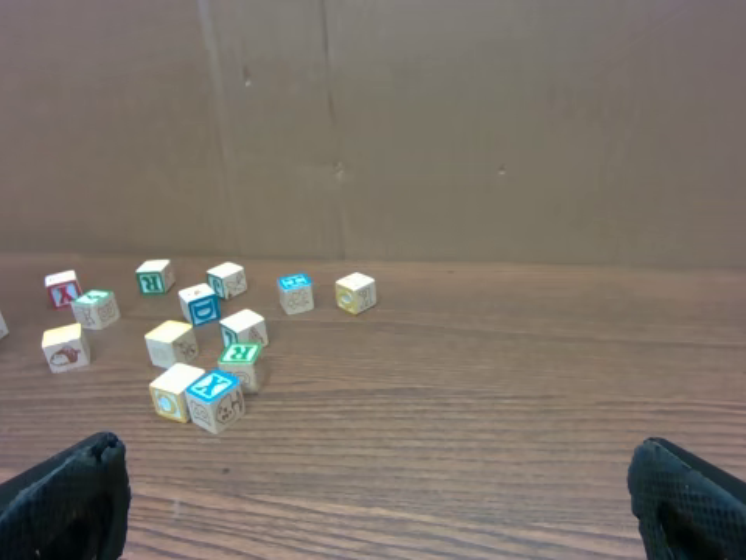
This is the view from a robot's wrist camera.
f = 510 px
(1) To push the picture-face cube near (216, 405) closer to the cream picture cube near (64, 341), which way in the camera image should the gripper shove it, left or right?
Solution: Left
(2) To bring the cream picture cube near (64, 341) and the gripper together by moving only the gripper, which way should it go in the camera view: right or left?
Solution: Left
(3) Would a small rightward step of the gripper, as seen by the wrist camera, shrink its side-to-side gap to the picture-face cube near (216, 405)?
Solution: No
